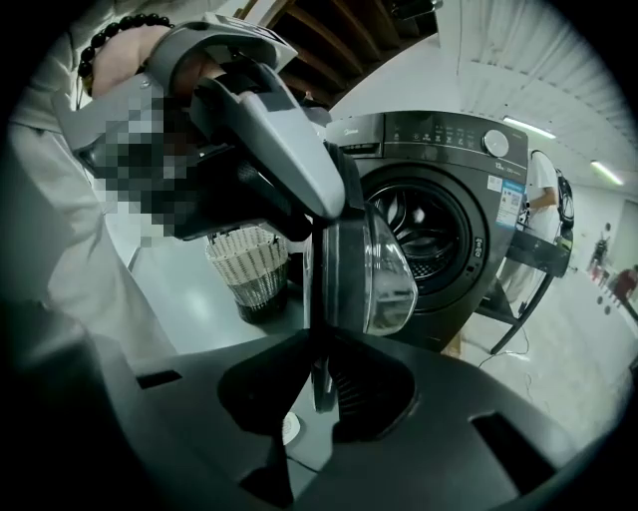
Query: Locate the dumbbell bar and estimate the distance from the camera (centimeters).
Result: I'd need a view that shows the dumbbell bar, and this one doesn't.
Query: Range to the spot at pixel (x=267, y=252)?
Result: I'd say 62.3 cm.
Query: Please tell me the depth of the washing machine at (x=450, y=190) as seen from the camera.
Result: It's roughly 29.5 cm from the lens.
